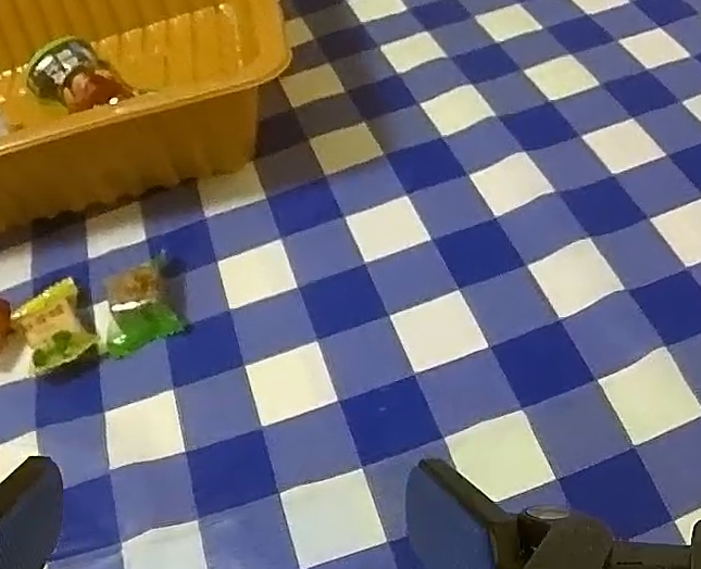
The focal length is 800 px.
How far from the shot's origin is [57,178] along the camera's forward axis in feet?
1.107

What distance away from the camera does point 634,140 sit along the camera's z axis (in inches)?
13.07

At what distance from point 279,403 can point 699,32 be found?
28.1 cm

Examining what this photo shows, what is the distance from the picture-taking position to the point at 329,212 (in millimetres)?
336

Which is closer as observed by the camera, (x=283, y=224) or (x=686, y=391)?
(x=686, y=391)

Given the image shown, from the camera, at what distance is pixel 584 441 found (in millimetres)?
247

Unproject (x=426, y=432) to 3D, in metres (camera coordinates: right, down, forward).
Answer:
(0.025, 0.047, 0.259)

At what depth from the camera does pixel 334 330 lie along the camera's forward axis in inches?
11.57

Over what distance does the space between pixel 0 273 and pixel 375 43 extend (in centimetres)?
22.1

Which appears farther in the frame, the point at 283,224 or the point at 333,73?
the point at 333,73

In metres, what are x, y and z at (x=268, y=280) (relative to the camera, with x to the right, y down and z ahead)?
(-0.032, -0.001, 0.316)

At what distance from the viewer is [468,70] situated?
384 mm

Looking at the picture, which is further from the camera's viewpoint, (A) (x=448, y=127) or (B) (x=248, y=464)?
(A) (x=448, y=127)

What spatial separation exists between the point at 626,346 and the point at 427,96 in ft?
0.539

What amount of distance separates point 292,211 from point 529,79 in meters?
0.132

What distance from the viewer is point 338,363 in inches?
11.20

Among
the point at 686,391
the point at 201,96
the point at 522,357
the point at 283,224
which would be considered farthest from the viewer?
the point at 283,224

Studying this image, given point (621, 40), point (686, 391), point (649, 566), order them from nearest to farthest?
point (649, 566), point (686, 391), point (621, 40)

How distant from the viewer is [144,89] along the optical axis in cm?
42.6

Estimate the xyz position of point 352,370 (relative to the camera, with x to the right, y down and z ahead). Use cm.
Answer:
(0.1, 3.0, 28.0)

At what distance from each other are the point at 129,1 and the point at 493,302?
0.997ft

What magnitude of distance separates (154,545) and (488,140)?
21.5 cm

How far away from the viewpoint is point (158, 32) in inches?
18.20
